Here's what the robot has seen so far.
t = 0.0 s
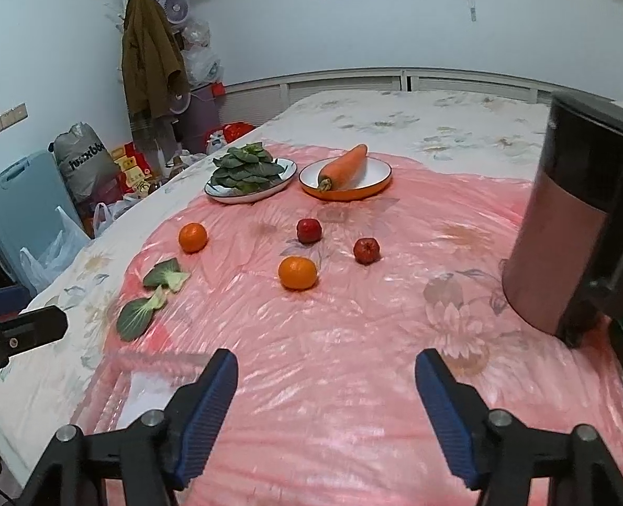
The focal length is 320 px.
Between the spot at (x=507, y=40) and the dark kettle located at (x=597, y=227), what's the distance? ~188.1 cm
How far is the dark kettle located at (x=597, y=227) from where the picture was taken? ~19.6 cm
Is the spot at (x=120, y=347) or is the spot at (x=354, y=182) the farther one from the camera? The spot at (x=354, y=182)
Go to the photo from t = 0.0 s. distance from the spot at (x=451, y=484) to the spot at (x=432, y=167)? ~56.7 cm
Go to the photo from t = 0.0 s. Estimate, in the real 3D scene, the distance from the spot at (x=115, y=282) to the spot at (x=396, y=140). ~69.5 cm
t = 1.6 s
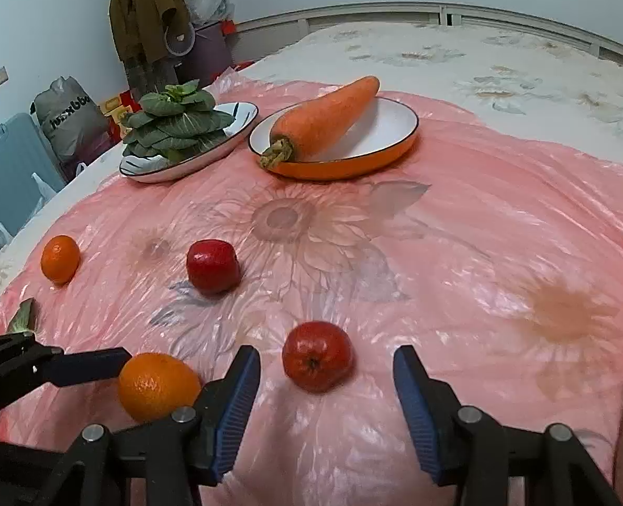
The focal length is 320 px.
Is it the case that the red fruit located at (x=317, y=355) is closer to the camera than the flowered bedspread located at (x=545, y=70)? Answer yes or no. Yes
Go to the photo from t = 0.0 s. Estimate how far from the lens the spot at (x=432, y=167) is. ~59.8 cm
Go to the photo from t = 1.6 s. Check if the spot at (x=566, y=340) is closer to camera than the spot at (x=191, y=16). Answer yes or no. Yes
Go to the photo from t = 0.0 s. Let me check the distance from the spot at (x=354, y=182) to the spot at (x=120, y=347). ~46.0 cm
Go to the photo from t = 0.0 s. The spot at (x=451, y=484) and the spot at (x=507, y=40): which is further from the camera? The spot at (x=507, y=40)
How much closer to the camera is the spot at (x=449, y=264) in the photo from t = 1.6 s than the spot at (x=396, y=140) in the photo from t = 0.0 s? 58.4 cm
